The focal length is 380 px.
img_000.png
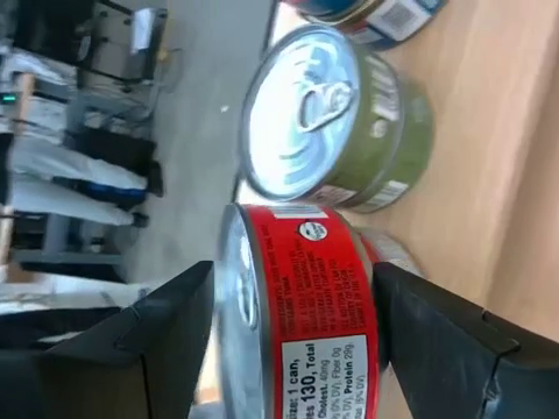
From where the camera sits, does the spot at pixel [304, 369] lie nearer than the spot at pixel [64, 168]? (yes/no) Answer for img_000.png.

Yes.

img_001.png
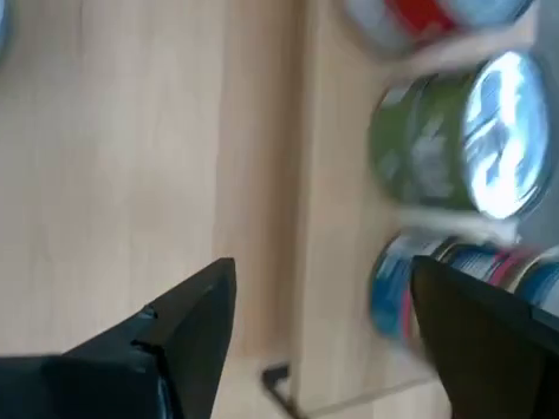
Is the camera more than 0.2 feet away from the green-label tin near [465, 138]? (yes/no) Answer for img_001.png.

Yes.

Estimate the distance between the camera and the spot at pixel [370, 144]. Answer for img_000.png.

About 0.5 feet.

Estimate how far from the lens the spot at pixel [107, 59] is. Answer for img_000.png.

About 10.2 feet.

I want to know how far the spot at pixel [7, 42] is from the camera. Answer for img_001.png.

About 0.6 feet.

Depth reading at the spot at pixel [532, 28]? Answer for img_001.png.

About 0.9 feet.

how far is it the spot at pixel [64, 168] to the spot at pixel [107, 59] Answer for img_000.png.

About 4.6 feet.

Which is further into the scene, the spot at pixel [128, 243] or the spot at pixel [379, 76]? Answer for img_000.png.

The spot at pixel [128, 243].

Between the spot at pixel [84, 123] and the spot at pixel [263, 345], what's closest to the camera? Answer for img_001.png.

The spot at pixel [84, 123].

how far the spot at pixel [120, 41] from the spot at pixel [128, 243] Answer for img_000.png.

About 5.8 feet.

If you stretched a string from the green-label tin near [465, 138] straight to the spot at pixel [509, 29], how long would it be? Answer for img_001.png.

About 0.6 feet.

